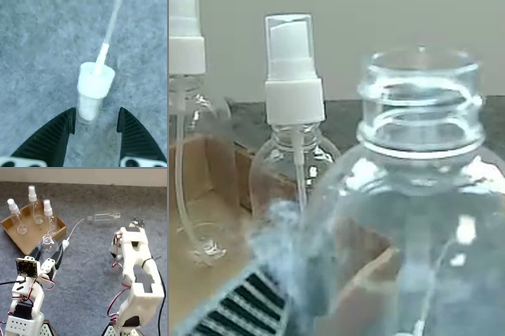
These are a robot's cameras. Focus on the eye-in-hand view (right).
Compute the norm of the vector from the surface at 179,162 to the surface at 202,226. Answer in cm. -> 4.1 centimetres.
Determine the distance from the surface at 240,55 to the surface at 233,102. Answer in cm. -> 4.1 centimetres.
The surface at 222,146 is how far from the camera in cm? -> 28.8 centimetres.
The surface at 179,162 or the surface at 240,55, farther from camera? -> The surface at 240,55.
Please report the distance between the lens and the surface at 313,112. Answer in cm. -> 22.8 centimetres.
